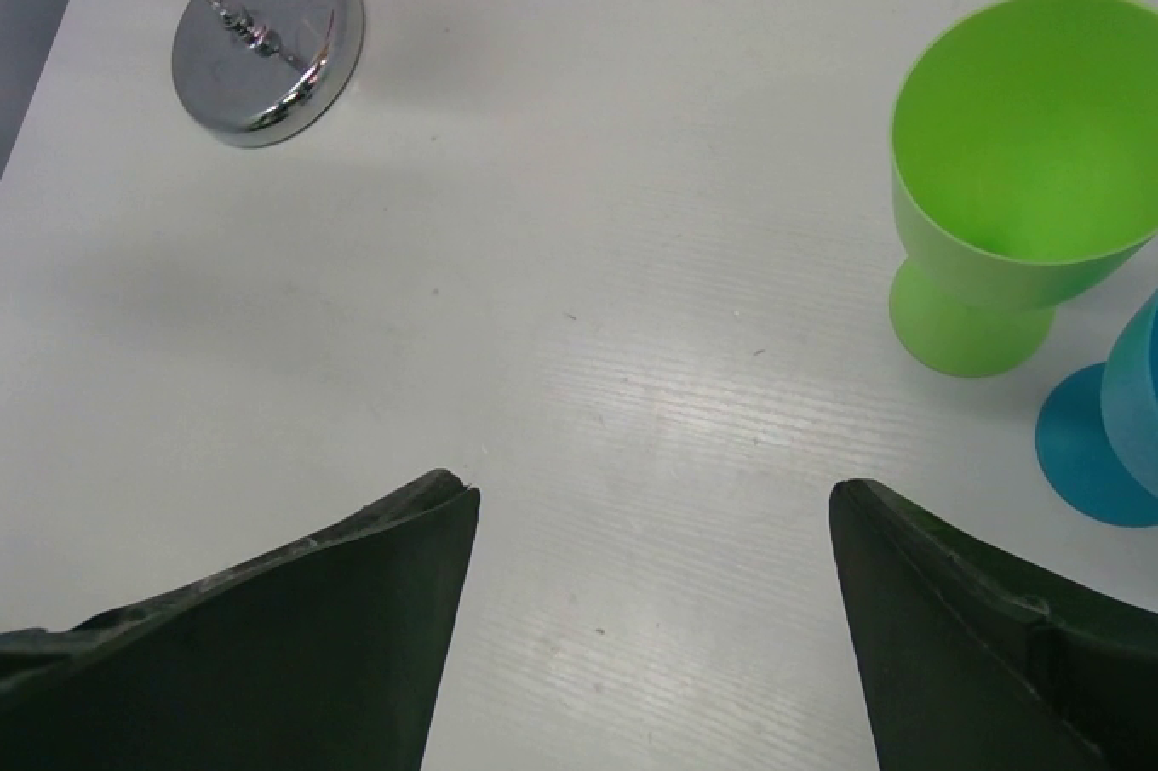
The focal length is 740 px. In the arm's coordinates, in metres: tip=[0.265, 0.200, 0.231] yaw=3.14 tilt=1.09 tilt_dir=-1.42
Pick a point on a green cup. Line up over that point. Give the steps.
Green cup: pixel (1061, 99)
Spot straight below the gripper: (785, 522)
Offset right in the image ≈ 0.107 m
Offset up in the image ≈ 0.126 m
Image right, in the arm's axes = (cos(yaw), sin(yaw)) = (cos(3.14), sin(3.14)) = (-1.000, 0.002)
Image up, in the arm's axes = (-sin(yaw), cos(yaw)) = (-0.002, -1.000)
Move = offset right · image right + offset up · image up = 0.107 · (-1.000, 0.002) + 0.126 · (-0.002, -1.000) = (-0.107, -0.126) m
Goal = tip + move = (0.265, 0.200) + (-0.107, -0.126) = (0.158, 0.074) m
Distance to move = √((-0.107)² + (-0.126)²) = 0.165 m
Lined up before moving (within 0.02 m)? 0.165 ≥ 0.02, so no
